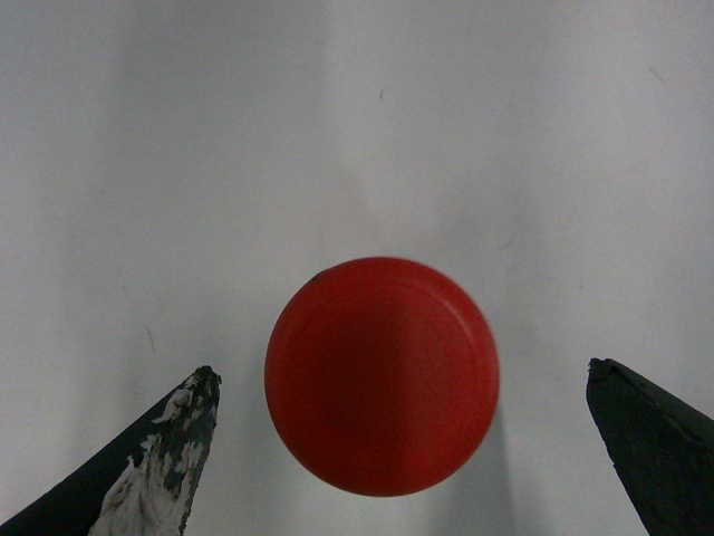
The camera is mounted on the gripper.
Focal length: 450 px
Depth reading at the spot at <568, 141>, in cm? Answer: 15.2 centimetres
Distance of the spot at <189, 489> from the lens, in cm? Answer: 8.5 centimetres
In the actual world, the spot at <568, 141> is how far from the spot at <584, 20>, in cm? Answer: 4.6 centimetres
